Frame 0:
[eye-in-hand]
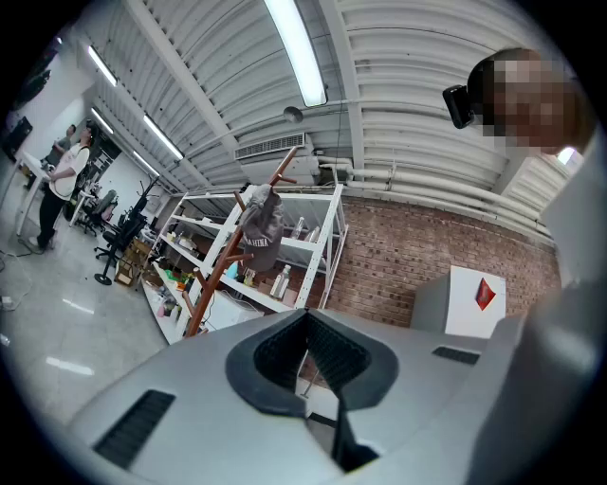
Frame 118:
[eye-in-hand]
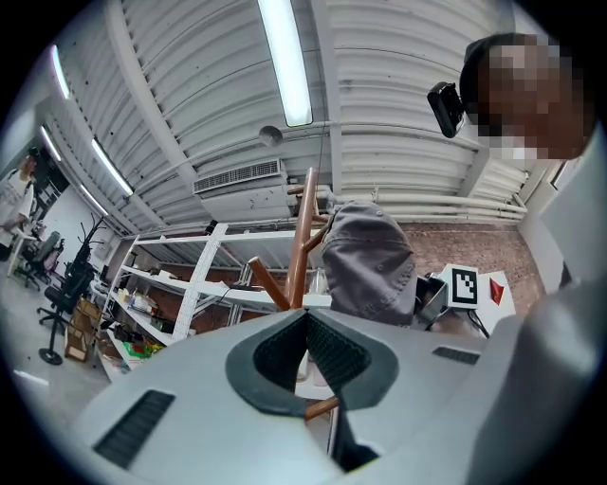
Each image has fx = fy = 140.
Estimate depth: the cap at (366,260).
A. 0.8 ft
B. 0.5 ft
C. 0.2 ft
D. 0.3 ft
B. 0.5 ft
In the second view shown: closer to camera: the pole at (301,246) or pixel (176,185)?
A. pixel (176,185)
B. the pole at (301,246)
B. the pole at (301,246)
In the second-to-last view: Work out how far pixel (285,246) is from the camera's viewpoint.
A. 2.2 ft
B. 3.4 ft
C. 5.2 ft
B. 3.4 ft
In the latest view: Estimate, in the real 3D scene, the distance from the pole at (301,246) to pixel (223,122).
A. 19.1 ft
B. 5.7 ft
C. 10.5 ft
B. 5.7 ft
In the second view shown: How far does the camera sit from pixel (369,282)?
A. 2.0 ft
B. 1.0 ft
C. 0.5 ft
C. 0.5 ft
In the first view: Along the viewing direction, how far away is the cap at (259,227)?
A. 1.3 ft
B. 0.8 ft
A. 1.3 ft
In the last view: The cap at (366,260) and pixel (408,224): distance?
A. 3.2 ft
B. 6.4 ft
B. 6.4 ft
